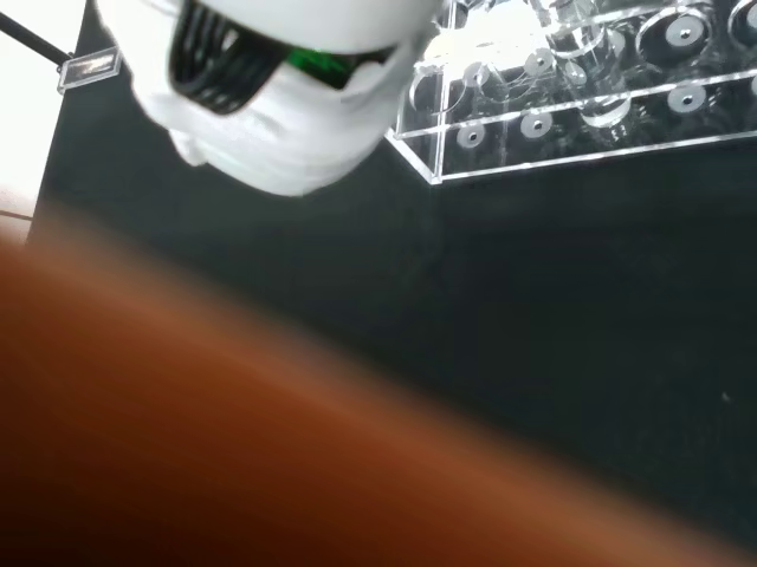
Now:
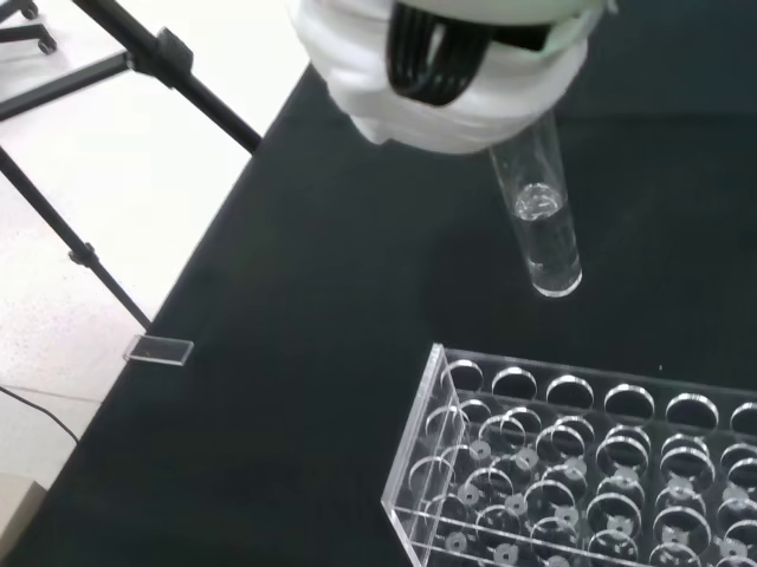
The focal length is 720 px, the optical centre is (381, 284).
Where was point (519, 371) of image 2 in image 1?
out of view
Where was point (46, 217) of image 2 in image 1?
[7, 31]
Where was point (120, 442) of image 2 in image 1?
[78, 174]
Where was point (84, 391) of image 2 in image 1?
hidden
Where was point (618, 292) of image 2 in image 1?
out of view
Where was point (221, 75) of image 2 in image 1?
out of view
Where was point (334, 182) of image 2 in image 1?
out of view
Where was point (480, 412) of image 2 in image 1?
out of view
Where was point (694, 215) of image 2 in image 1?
out of view
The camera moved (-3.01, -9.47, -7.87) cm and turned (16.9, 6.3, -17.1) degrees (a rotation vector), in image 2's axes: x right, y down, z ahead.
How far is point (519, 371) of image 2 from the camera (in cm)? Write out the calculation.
Same point in image 1: out of view, so can't triangulate
Estimated depth ~ 41.0 cm
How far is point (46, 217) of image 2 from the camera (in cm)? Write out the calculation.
Same point in image 1: (7, 31)
Lens distortion: small
Without the rotation = (7, 31) rotated by (-16.9, -6.3, 17.1) degrees = (-4, 137)
Disparity in y = 137 - 217 = -80 px
Pixels from centre = 137 - 284 = -147 px
Depth = (focal length * move down - pixels from centre * move ahead) / disparity = (720 * (-9.47) - (-147) * (-7.87)) / (-80) = (-6818.4 - 1156.89) / (-80) = -7975.29 / (-80) = 99.7 cm
